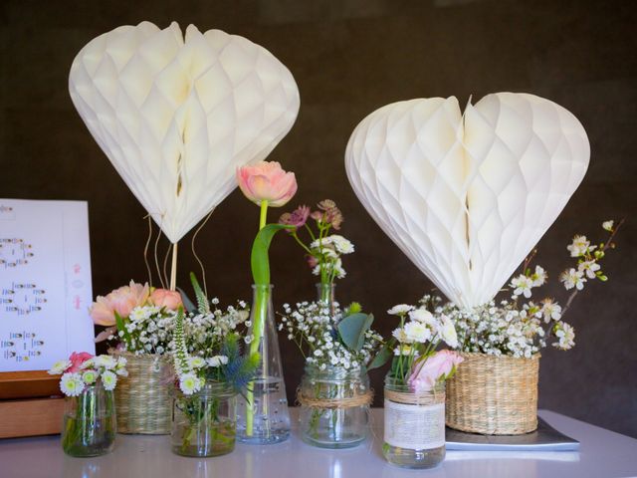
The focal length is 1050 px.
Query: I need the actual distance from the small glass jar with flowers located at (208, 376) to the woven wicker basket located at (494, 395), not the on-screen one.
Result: About 0.34 meters
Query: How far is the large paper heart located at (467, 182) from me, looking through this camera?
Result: About 1.24 meters
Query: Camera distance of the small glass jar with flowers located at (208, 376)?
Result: About 1.18 meters
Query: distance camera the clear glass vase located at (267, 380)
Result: About 1.23 meters
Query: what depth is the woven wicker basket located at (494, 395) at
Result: About 1.26 meters
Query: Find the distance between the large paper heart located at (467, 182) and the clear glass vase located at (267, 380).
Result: About 0.33 meters
